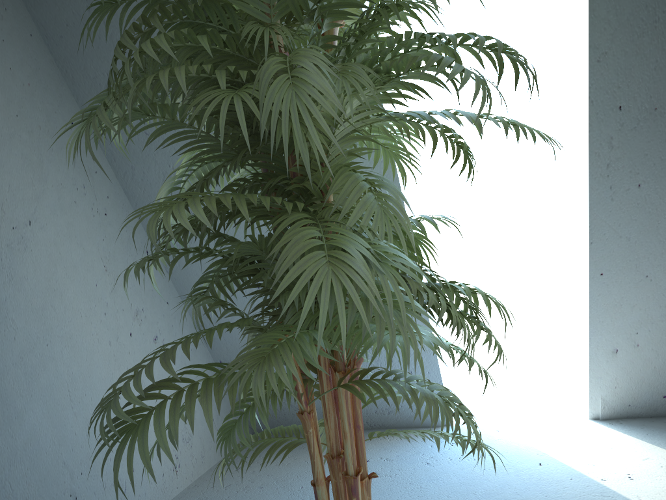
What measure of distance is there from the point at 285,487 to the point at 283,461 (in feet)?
1.09

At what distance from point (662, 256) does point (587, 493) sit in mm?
924

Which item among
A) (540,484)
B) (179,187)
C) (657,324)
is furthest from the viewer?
(657,324)

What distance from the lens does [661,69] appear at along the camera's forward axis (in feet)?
5.92

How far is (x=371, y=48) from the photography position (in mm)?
1081

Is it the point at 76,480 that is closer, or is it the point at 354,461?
the point at 354,461

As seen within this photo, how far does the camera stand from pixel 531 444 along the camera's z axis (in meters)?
2.58

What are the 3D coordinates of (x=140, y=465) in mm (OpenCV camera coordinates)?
(-754, 845, 2261)

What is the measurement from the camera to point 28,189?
6.14 ft

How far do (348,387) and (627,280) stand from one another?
166 cm

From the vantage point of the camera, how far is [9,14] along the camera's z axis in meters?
1.88

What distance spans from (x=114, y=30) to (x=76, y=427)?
135 centimetres

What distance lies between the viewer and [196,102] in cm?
87

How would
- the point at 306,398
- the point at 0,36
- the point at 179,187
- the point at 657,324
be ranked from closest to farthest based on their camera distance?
the point at 306,398, the point at 179,187, the point at 0,36, the point at 657,324

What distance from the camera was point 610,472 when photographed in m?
2.18

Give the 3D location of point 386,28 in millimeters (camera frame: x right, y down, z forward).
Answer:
(99, -415, 1082)

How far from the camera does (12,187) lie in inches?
71.2

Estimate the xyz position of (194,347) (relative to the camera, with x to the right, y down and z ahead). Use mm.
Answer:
(-664, 470, 2772)

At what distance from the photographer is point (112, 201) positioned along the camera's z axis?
2294 millimetres

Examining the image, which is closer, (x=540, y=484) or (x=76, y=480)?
(x=76, y=480)

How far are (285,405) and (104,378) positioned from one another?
1181 mm

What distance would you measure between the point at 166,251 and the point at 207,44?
497 millimetres

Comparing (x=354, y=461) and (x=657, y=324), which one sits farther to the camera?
(x=657, y=324)
